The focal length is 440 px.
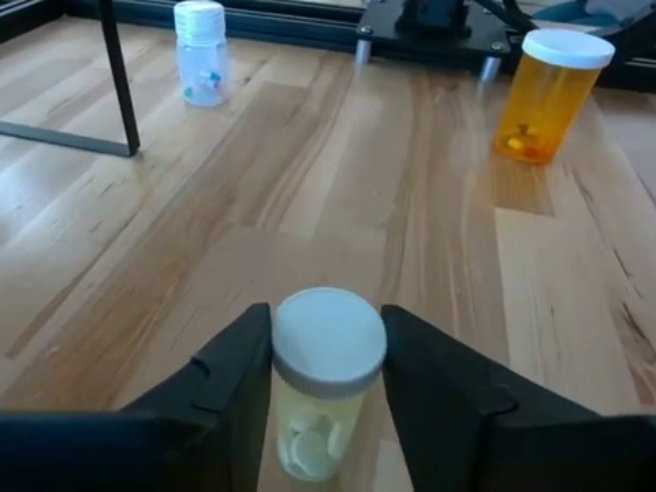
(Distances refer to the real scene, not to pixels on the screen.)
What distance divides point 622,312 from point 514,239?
0.054 metres

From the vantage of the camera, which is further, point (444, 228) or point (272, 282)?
point (444, 228)

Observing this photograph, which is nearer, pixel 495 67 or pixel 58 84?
pixel 58 84

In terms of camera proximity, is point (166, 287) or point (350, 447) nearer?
point (350, 447)

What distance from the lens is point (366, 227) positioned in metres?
0.224

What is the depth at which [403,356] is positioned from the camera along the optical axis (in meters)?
0.089

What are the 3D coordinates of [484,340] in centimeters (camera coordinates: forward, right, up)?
(17.9, 6.1, -3.7)

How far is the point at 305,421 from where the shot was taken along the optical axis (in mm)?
111

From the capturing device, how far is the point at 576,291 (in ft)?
0.669

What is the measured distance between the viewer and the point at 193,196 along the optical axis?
0.756 ft

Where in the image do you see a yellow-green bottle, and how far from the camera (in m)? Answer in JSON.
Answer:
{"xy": [324, 398], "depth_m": 0.095}

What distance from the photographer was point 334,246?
0.211m

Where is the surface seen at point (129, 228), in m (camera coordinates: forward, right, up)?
(0.208, -0.097, 0.008)

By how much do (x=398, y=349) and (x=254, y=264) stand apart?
0.382 feet

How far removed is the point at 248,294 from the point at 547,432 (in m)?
0.145

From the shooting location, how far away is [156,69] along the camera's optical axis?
0.351 m

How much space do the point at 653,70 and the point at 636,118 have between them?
0.201 feet

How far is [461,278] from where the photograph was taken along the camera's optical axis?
0.669 feet
